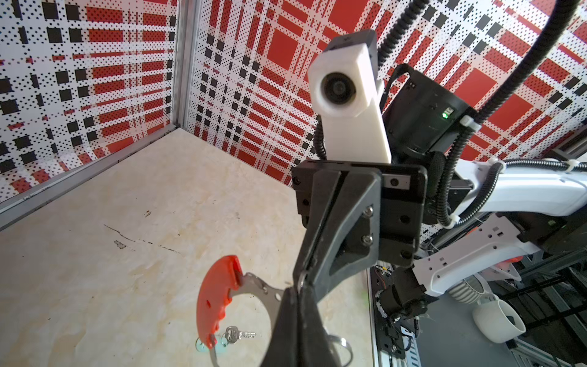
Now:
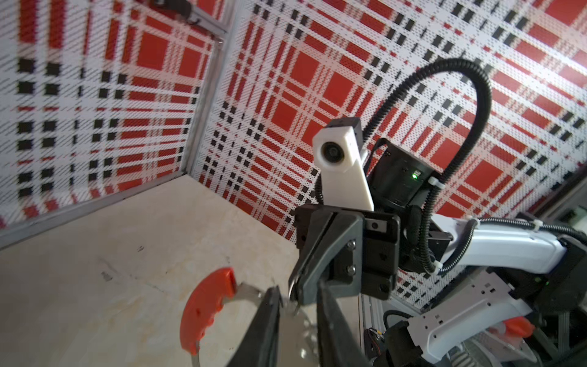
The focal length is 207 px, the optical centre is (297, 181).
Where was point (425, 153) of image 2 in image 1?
[448, 87]
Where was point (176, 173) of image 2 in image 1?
[168, 127]
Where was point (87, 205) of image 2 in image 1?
[80, 172]
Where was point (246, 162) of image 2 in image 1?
[243, 110]
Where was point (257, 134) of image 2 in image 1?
[252, 75]
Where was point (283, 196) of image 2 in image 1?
[287, 145]
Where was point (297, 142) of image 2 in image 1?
[299, 83]
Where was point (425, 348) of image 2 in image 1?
[428, 286]
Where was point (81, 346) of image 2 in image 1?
[112, 309]
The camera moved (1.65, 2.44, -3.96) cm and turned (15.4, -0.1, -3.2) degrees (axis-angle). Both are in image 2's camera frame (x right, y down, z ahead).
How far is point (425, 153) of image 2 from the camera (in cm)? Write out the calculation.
Match in image 1: (448, 87)
Lens distortion: small, but non-square pixels can throw off triangulation
Depth ≈ 60.4 cm
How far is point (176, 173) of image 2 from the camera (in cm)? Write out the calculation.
Match in image 1: (168, 127)
Lens distortion: small
Corrected for the turn = (168, 127) rotated by (-15.4, 0.1, 3.2) degrees = (175, 177)
Shift in y = 177 - 173 = 4 px, too small to triangulate
Depth ≈ 74.2 cm
